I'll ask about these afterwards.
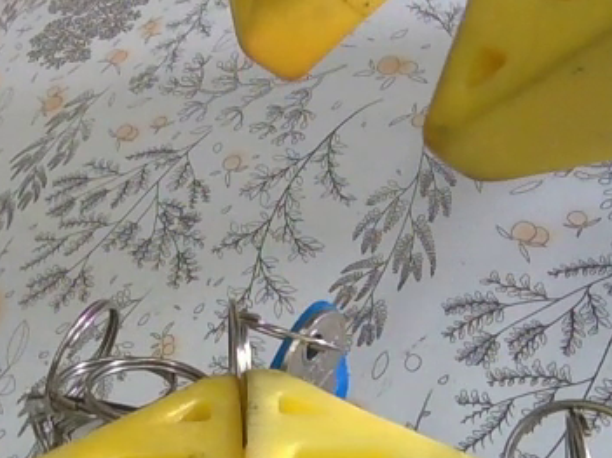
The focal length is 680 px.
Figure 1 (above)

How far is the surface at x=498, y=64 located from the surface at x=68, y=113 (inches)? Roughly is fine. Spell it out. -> Thirteen inches
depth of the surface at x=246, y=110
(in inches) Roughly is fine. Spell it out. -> Thirteen inches
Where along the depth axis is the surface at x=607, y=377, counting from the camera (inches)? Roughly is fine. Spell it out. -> Nine inches
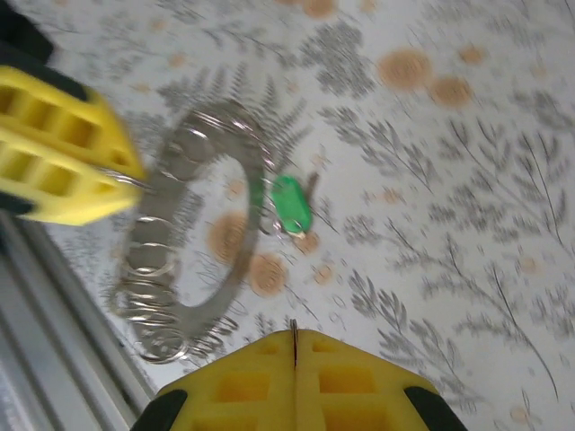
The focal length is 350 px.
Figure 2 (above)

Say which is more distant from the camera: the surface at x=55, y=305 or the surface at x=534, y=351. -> The surface at x=55, y=305
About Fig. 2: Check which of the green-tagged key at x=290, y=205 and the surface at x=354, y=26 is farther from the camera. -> The surface at x=354, y=26
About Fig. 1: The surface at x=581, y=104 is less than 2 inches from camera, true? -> No
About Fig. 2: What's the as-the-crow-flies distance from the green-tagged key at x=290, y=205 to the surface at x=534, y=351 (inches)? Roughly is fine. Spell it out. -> Seven inches
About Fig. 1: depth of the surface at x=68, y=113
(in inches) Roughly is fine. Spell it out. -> Fourteen inches
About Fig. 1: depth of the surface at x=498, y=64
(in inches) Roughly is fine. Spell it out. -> Three inches
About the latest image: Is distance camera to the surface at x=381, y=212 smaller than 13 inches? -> Yes
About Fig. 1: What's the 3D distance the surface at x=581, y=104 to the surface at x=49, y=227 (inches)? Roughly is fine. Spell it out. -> Eleven inches
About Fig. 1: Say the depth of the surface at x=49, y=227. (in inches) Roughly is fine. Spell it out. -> Thirteen inches
